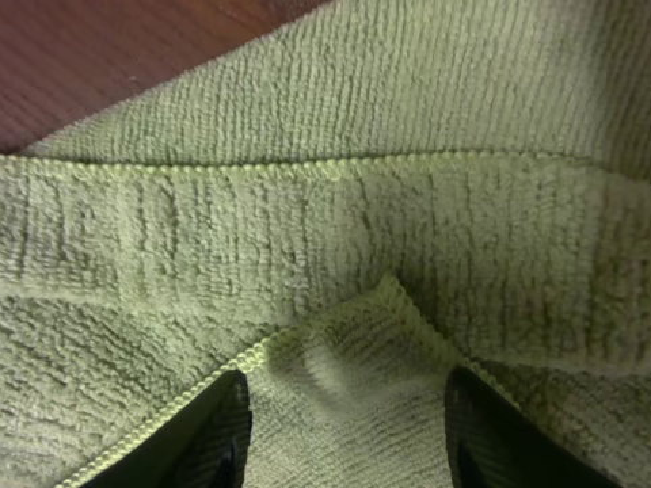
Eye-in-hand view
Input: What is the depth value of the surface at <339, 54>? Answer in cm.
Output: 9.2 cm
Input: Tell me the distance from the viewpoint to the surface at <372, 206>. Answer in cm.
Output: 9.1 cm
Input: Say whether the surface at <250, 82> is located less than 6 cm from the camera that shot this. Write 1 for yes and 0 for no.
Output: 0
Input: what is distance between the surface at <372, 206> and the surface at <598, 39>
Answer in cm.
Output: 5.3 cm
